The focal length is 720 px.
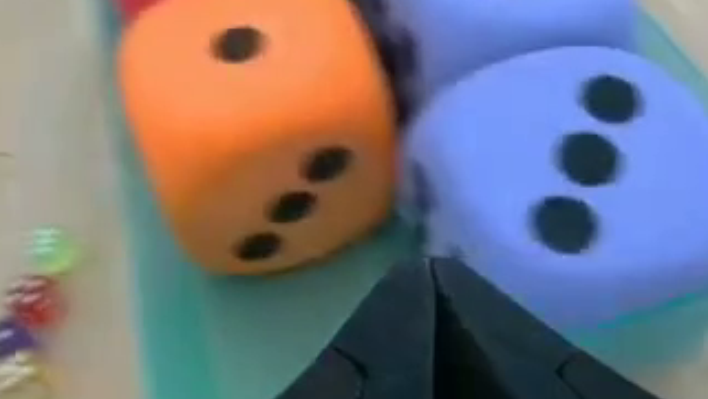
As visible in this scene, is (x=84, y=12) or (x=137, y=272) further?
(x=84, y=12)

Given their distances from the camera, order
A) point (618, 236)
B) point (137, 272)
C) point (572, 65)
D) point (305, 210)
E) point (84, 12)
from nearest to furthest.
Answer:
point (618, 236) → point (572, 65) → point (305, 210) → point (137, 272) → point (84, 12)

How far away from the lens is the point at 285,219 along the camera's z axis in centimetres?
24.3

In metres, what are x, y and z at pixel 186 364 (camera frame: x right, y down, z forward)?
(-0.058, 0.057, 0.253)

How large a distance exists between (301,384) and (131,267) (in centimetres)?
22.6

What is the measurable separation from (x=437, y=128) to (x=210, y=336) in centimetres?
11.4

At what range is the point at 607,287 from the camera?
177mm

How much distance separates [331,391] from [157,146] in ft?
0.536

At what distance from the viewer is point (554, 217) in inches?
7.43

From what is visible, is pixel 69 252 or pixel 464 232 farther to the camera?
pixel 69 252

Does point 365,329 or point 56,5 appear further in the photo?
point 56,5

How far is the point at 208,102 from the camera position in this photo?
0.704 feet

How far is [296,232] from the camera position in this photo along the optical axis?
25.1 cm

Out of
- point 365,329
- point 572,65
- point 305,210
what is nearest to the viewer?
point 365,329

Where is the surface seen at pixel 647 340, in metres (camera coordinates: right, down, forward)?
(0.097, 0.046, 0.240)

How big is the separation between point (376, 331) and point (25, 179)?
0.888 ft

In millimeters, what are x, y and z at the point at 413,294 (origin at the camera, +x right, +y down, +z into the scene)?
(8, 12, 92)

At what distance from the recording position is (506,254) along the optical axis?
0.598 feet

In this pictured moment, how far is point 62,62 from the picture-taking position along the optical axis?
0.349m

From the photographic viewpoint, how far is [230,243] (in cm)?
24.1

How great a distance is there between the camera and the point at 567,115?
20.2 centimetres

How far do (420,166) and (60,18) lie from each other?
0.245 m

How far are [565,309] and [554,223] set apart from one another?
0.073 feet
